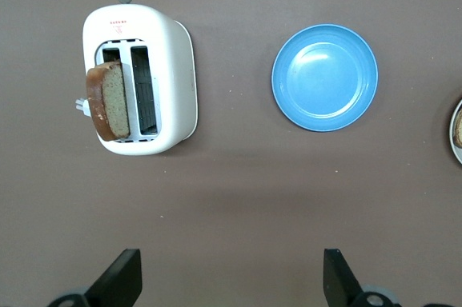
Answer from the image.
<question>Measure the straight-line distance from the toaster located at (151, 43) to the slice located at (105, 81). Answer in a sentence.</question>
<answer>The distance is about 8.8 centimetres.</answer>
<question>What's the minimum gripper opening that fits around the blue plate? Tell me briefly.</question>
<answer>About 19.7 centimetres, judging by the image.</answer>
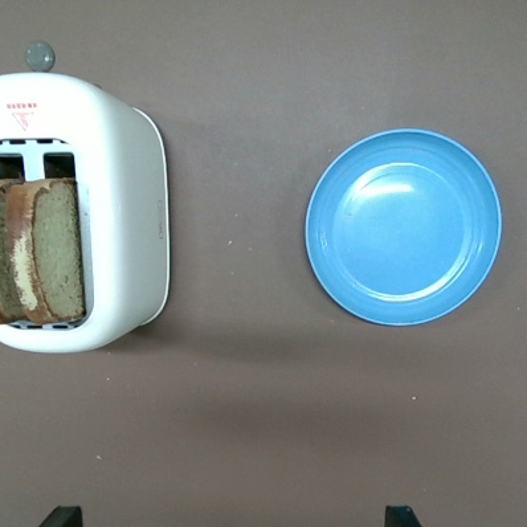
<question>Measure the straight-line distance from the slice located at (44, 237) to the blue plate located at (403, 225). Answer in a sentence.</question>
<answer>The distance is about 35.2 centimetres.</answer>
